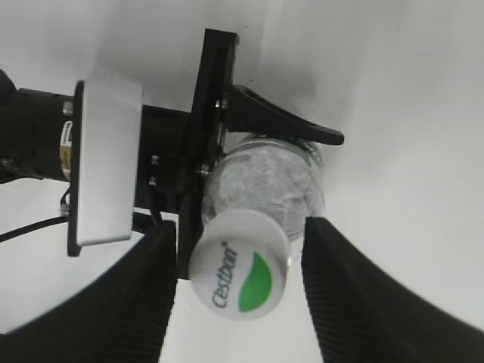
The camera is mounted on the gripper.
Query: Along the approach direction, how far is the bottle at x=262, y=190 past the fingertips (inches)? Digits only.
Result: 1.6
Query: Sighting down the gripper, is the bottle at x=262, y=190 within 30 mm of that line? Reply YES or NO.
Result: YES
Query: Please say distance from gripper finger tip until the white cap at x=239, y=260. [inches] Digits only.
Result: 0.6
